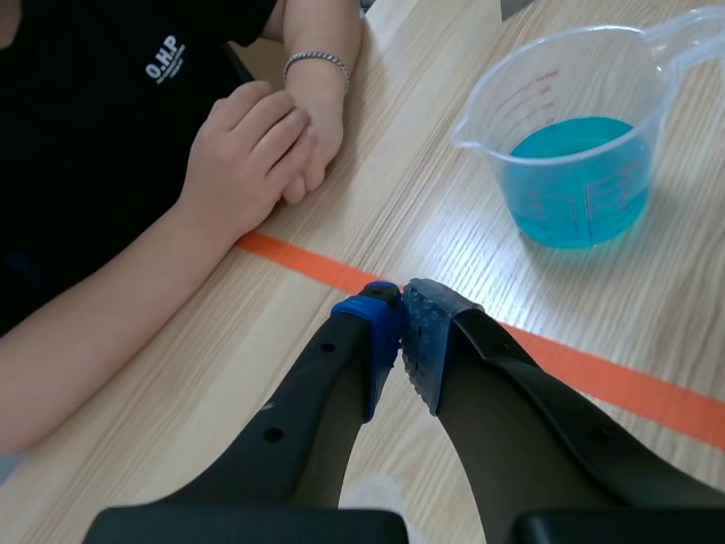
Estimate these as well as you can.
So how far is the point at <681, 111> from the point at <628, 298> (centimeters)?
13.5 cm.
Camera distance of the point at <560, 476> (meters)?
0.066 m.
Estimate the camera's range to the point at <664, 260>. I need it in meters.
0.232 m.
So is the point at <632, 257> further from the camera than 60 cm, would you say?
No.
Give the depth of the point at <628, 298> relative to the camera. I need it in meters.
0.230 m.
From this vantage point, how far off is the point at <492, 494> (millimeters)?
87 mm.
